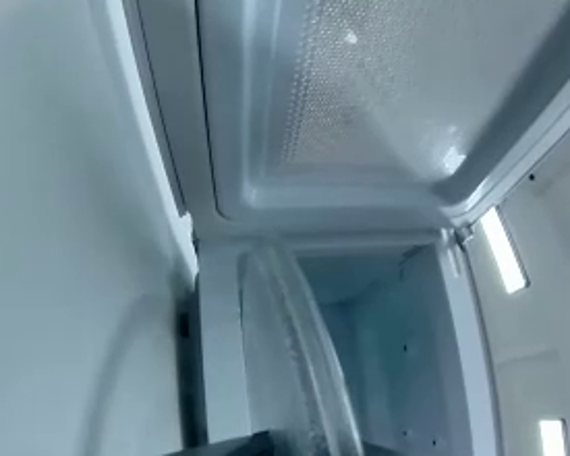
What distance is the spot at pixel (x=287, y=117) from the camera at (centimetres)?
15.4
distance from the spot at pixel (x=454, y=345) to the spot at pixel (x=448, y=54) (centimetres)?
21.3
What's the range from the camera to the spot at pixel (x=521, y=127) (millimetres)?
157
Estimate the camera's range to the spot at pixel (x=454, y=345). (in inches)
9.0
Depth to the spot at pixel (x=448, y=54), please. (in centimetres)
13.1
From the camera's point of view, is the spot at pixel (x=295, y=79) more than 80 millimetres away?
yes
